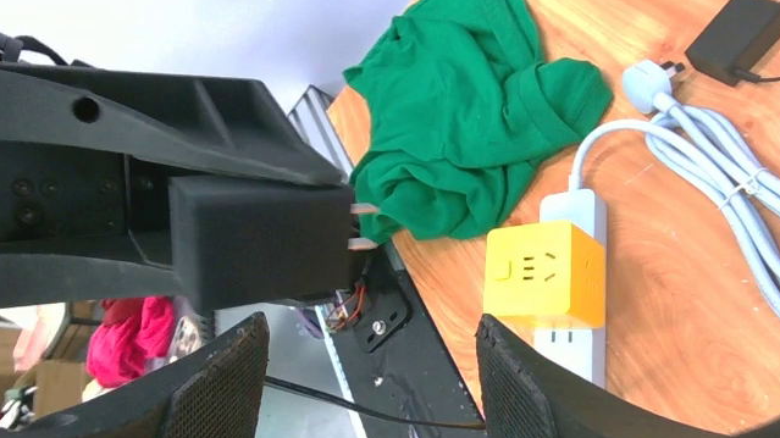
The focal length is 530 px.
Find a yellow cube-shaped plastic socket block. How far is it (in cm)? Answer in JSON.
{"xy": [543, 258], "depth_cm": 32.4}
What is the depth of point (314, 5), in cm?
66.2
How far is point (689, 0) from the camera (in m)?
0.393
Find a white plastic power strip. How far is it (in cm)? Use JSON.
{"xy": [571, 347], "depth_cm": 35.8}
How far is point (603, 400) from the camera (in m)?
0.086
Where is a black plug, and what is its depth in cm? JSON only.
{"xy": [748, 26], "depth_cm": 33.4}
